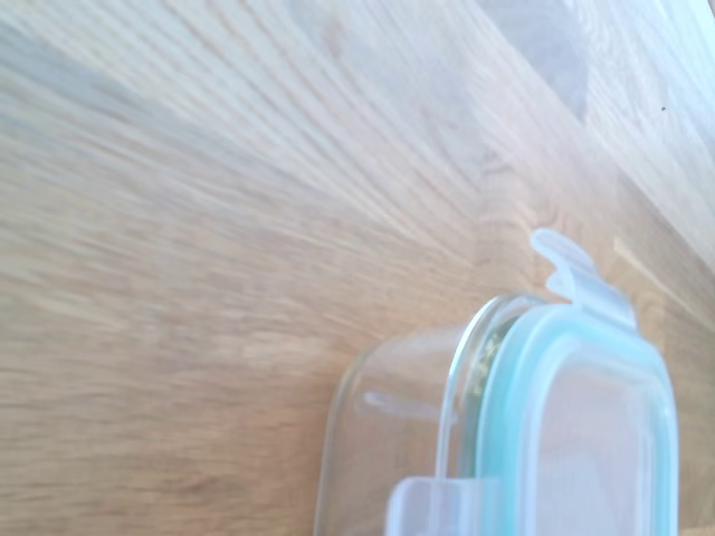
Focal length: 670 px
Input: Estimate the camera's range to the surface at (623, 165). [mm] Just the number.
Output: 404
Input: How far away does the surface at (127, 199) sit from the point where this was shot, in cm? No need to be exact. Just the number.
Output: 14
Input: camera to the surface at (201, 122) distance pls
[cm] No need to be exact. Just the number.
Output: 16
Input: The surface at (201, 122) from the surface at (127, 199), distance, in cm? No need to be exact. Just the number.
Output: 3
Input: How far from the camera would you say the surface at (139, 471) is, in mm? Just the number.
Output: 141
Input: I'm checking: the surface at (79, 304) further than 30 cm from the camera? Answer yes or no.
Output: no
